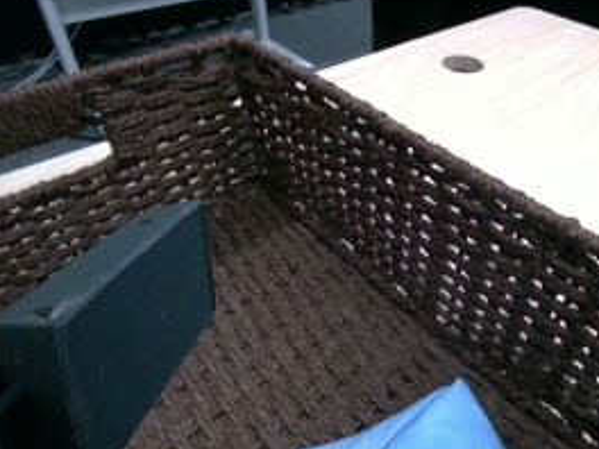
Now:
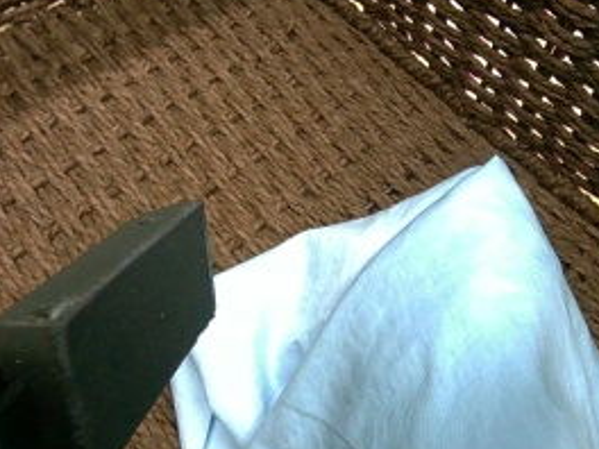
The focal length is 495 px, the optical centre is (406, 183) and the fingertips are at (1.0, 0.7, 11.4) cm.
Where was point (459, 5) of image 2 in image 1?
[426, 253]
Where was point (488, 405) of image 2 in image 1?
out of view
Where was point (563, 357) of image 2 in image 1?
out of view
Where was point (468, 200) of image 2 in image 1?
[437, 418]
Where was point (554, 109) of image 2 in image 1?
[506, 334]
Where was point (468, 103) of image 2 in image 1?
[440, 326]
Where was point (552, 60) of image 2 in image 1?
[497, 297]
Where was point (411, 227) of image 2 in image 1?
[390, 446]
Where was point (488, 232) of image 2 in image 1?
out of view
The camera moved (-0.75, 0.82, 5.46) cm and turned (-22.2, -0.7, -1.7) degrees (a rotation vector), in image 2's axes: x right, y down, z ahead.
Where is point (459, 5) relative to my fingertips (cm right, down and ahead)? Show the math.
Same point in image 1: (426, 253)
Lens distortion: small
Without the rotation = (426, 253) rotated by (22.2, 0.7, 1.7) degrees = (433, 59)
Parallax in y = 59 - 5 = 54 px
Pixels from centre = 59 - 183 = -124 px
Depth = (focal length * move down - pixels from centre * move ahead) / parallax = (495 * 0.82 - (-124) * 5.46) / 54 = (405.9 - (-677.04)) / 54 = 1082.94 / 54 = 20.1 cm
Right of the camera = (x - centre x) * depth / focal length = (459 - 406) * 20.1 / 495 = 2.2 cm
Down from the camera = (y - centre y) * depth / focal length = (5 - 183) * 20.1 / 495 = -7.2 cm
Offset = (right, down, depth) - fingertips = (2.2, -7.2, 20.1) - (1.0, 0.7, 11.4) = (1.2, -7.9, 8.7) cm
Would closing now pinch that exact spot? no
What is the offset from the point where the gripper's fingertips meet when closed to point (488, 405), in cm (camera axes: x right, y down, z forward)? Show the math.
Same point in image 1: out of view, so can't triangulate
Depth: about 11.8 cm
Right of the camera = (x - centre x) * depth / focal length = (488 - 406) * 11.8 / 495 = 2.0 cm
Down from the camera = (y - centre y) * depth / focal length = (405 - 183) * 11.8 / 495 = 5.3 cm
Offset = (right, down, depth) - fingertips = (2.0, 5.3, 11.8) - (1.0, 0.7, 11.4) = (1.0, 4.6, 0.4) cm
Would closing now pinch that exact spot? no
